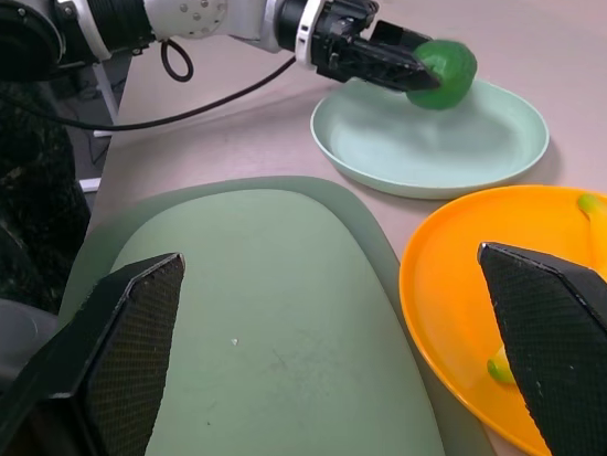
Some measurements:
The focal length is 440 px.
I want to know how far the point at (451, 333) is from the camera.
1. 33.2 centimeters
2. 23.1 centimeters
2
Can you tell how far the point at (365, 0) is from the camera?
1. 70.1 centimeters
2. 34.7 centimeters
2
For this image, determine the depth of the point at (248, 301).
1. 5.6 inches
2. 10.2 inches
2
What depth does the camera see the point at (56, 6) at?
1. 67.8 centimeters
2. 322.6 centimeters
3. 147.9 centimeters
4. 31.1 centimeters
4
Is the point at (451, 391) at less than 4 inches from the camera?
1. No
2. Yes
1
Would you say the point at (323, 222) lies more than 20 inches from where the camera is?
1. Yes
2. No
2
